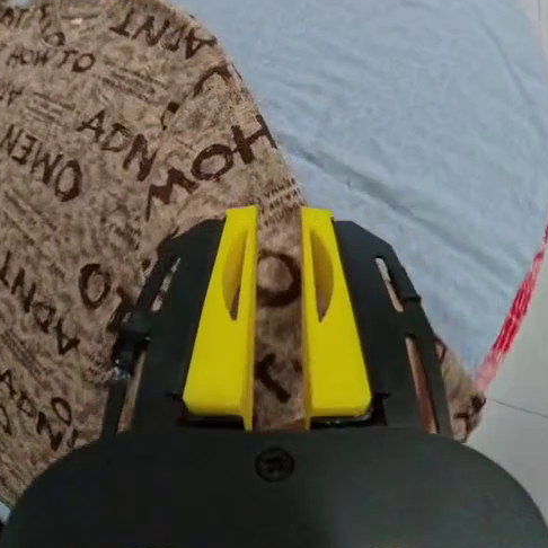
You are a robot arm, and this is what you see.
What depth would a depth sensor at the camera report for the surface at (x=187, y=106), in inches? Just the number. 8.1
Can you measure the surface at (x=126, y=111) to the surface at (x=390, y=114), in inches? Just the number. 8.4
How far is the surface at (x=112, y=176) from where the picture was taken, in inches? Just the number. 8.9
What's the straight distance from the surface at (x=42, y=267) over to the surface at (x=112, y=176), in inches? Just the number. 4.3
what depth is the surface at (x=59, y=374) at
(Unit: inches) Just the number. 9.4
How far is the surface at (x=390, y=114) from me, looking through this camera, in inches? Just the number. 7.8
Give an estimate of the distance between the surface at (x=187, y=106) and the surface at (x=495, y=47). (Unit: inches) Just the number. 10.4
